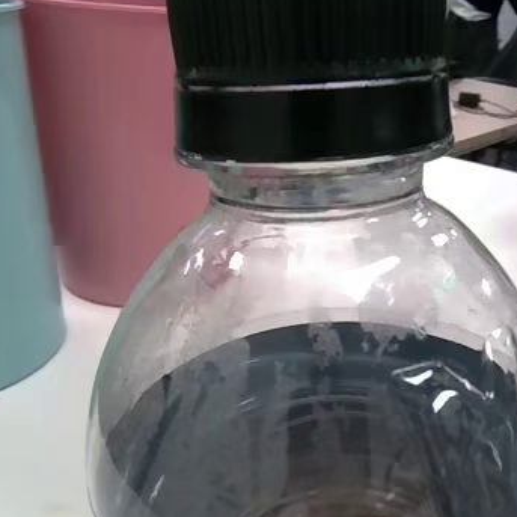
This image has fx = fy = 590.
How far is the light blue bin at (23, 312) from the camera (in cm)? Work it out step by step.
Physical size ≈ 20.0 cm
Edges: (24, 56), (24, 376)
Apparent size = 376 − 56 = 320 px
Distance = focal length × physical size ÷ apparent size = 590 × 20.0 ÷ 320 = 36.9 cm
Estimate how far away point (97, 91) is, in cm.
39.0
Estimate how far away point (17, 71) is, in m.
0.331
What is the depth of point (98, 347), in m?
0.435
